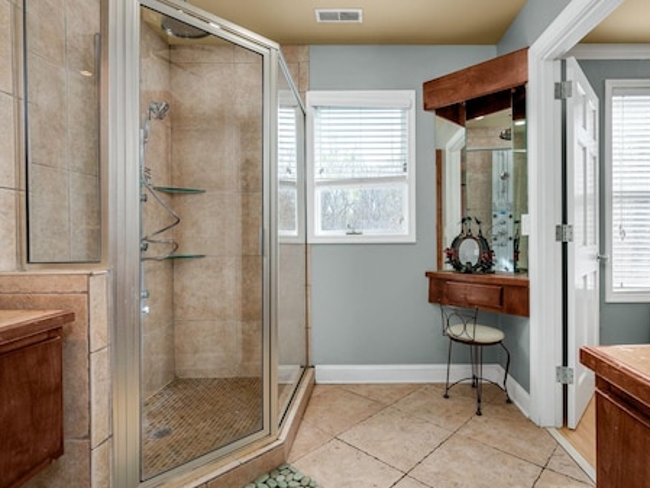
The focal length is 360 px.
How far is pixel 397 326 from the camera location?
8.68 feet

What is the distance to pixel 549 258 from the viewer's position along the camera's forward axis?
72.3 inches

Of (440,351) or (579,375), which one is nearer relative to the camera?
(579,375)

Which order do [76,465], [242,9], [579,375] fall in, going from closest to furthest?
1. [76,465]
2. [579,375]
3. [242,9]

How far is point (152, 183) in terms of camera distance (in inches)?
77.5

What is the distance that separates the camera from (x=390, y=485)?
1.60 metres

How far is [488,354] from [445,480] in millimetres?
1174

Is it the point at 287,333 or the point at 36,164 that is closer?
the point at 36,164

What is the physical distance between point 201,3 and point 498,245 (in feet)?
7.89

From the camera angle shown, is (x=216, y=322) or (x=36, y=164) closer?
(x=36, y=164)

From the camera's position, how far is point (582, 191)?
6.18ft

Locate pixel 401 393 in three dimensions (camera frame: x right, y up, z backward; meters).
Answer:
(0.56, -1.04, -2.47)

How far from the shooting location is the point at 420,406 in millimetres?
2261

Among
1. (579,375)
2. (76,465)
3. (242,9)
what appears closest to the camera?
(76,465)

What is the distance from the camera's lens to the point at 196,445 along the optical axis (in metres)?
1.77

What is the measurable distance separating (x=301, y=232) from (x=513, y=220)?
1.43m

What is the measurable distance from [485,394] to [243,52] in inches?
101

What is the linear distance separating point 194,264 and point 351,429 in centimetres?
136

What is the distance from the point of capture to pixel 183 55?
2.03 m

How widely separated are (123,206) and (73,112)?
17.1 inches

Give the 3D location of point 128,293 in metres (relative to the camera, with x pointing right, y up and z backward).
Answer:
(-0.72, -0.18, -1.48)

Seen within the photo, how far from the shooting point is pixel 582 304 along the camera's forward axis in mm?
1894

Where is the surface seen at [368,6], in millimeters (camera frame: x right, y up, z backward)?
(283, 1453, -2151)
